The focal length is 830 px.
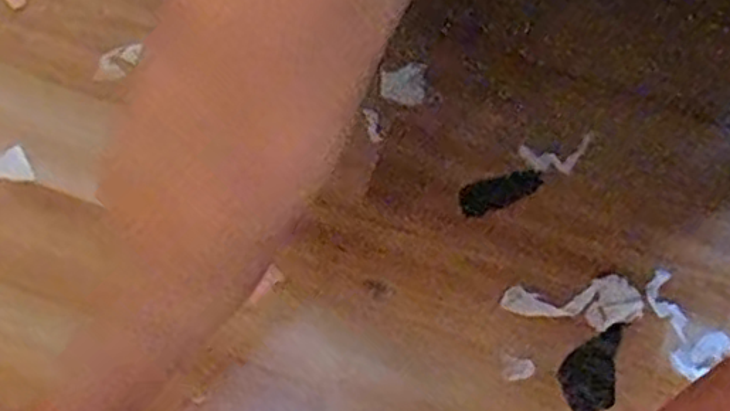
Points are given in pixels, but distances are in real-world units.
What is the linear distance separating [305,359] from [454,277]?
0.126 m

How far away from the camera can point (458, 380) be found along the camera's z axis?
605 millimetres

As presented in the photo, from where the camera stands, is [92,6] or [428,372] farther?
[92,6]

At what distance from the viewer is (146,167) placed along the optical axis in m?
0.618

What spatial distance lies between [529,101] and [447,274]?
15.3 centimetres

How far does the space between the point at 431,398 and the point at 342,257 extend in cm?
12.2

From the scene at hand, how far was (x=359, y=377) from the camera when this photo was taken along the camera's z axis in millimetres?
607

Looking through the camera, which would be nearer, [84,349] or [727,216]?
[84,349]

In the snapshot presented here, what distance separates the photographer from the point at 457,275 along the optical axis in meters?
0.623

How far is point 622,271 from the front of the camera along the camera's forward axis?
0.625 meters

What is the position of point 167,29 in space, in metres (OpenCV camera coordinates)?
(-0.076, -0.068, 0.321)

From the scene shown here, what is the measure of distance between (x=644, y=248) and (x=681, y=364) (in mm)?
90

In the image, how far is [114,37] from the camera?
2.159ft

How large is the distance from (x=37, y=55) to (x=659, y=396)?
21.23 inches

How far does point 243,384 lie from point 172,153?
0.583 ft

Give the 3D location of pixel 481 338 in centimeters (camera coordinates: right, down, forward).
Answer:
(8.6, 9.8, 61.2)

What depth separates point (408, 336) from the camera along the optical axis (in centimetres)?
61.5

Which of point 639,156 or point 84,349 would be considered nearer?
point 84,349

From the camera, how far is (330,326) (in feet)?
2.017

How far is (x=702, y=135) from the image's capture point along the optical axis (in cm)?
65.0

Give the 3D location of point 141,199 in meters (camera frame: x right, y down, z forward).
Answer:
(-0.163, -0.005, 0.611)
